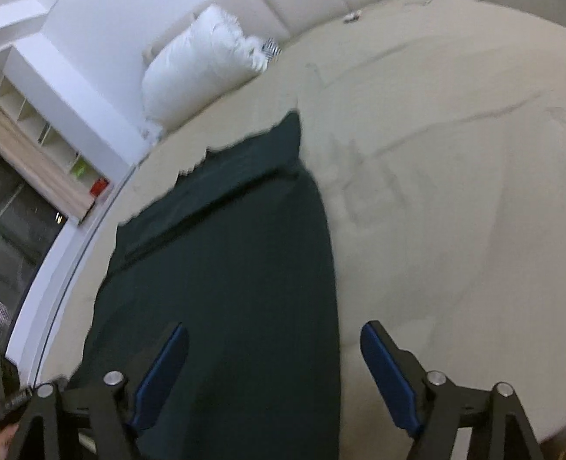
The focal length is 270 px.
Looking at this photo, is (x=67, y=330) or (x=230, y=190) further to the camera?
(x=67, y=330)

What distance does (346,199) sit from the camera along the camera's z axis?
0.848ft

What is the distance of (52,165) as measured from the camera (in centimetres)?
173.5

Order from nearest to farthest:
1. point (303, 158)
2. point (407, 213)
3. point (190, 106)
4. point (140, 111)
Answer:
point (407, 213) < point (303, 158) < point (190, 106) < point (140, 111)

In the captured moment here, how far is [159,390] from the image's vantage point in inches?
2.80

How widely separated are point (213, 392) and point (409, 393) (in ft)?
0.594

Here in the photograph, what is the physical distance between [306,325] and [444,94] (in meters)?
0.344

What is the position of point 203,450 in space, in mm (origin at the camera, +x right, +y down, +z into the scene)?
(-62, 171, 150)

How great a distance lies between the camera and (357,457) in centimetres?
11.2

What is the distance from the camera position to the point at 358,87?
0.428 m

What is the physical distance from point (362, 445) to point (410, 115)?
346mm

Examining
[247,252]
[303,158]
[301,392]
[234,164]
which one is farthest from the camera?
[234,164]

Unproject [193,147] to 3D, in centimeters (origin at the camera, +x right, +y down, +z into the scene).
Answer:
(-26.8, -25.4, 75.8)

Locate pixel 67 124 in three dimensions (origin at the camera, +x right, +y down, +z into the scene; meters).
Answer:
(-1.743, -0.922, 1.532)

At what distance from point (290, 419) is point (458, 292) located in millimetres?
140

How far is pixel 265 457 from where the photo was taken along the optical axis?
0.427ft

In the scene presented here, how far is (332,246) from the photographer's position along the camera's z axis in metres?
0.232

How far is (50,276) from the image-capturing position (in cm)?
164.1

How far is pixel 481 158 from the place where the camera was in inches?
7.66

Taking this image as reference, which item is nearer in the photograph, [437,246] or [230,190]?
[437,246]

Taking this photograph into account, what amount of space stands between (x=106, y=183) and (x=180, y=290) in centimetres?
236.1

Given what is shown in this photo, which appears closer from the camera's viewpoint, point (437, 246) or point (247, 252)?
point (437, 246)

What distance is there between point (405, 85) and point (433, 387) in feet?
1.403
